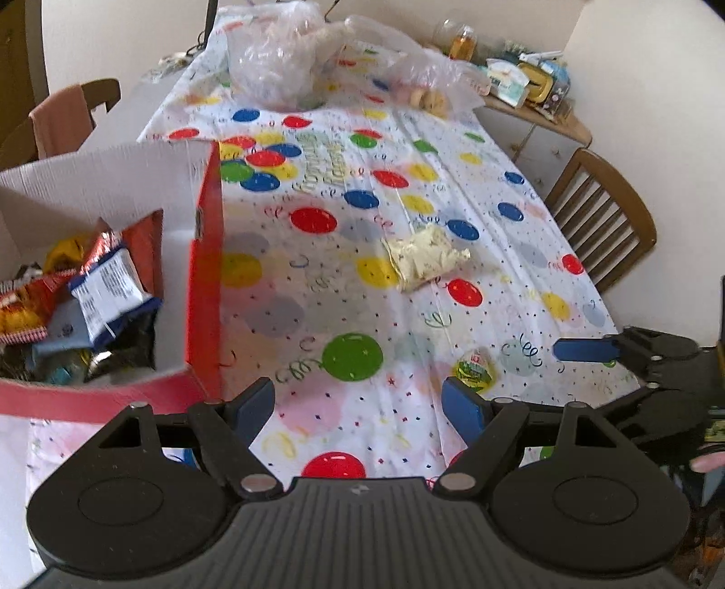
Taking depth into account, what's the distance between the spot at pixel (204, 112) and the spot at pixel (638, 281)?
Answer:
Roughly 46.9 in
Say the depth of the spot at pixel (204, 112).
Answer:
Roughly 18.0 in
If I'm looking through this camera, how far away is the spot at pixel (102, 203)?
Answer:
Roughly 10.0 in
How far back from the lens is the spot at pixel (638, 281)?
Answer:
Roughly 30.8 in
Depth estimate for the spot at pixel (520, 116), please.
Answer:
Roughly 31.4 in
